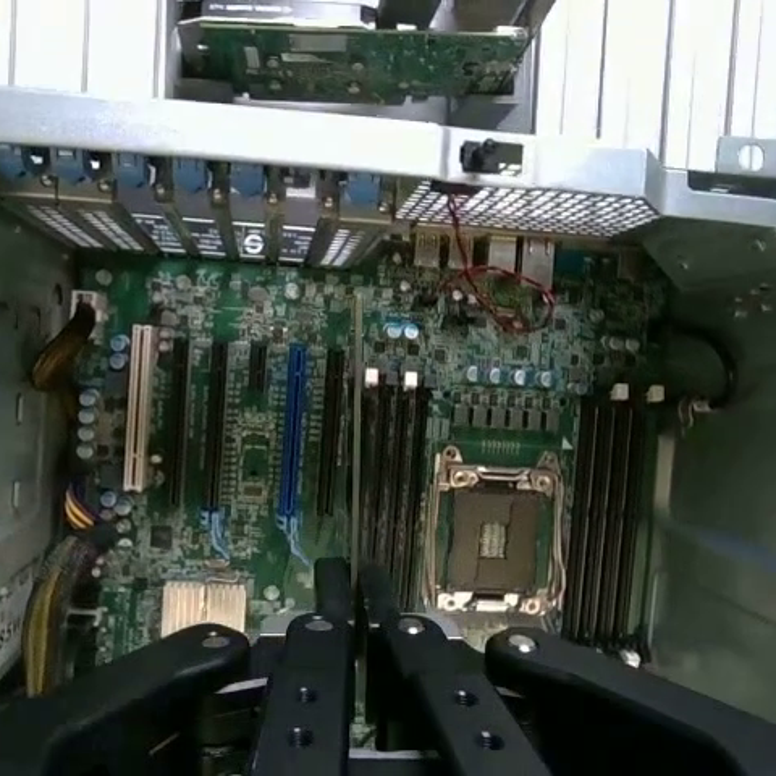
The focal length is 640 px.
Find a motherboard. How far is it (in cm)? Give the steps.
Pixel: (278, 419)
Edges: (72, 457), (579, 432)
Size in the image = √((579 − 72)² + (457 − 432)²) = 508 px
Physical size ≈ 28.0 cm
Depth = focal length × physical size ÷ size in the image = 640 × 28.0 ÷ 508 = 35.3 cm
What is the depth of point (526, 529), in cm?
35.7
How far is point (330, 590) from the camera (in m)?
0.129
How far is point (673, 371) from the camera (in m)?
0.351
